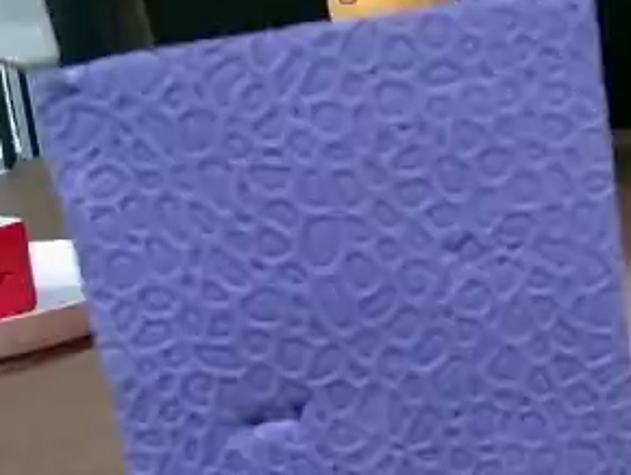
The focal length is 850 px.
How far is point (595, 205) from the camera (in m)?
0.09
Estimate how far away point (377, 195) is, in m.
0.09
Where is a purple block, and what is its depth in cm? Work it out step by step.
Position in the image: (347, 234)
Edge pixels: (97, 330), (619, 243)
Size in the image = √((619 - 97)² + (330 - 243)²) = 529 px
Physical size ≈ 5.5 cm
Depth = focal length · physical size / size in the image = 850 · 5.5 / 529 = 8.8 cm
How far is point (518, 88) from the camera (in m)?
0.09
